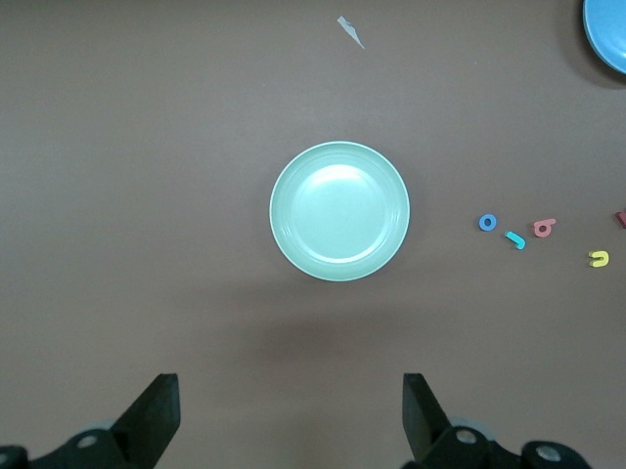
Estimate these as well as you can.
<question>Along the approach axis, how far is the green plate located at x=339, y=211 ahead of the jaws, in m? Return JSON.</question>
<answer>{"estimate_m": 0.399}</answer>
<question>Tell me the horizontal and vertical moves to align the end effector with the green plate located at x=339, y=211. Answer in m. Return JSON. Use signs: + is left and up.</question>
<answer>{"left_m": -0.044, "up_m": 0.067}</answer>
